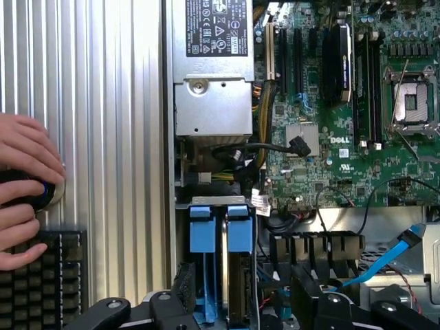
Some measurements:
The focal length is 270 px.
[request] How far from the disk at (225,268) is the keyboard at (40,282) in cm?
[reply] 26.8
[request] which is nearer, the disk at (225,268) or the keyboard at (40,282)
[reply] disk
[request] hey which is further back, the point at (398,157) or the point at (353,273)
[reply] point at (398,157)
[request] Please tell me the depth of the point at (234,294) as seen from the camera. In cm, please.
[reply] 23.5
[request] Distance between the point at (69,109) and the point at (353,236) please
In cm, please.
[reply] 40.8
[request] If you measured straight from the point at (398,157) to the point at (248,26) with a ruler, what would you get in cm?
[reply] 29.1
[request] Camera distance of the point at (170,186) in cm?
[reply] 21.6
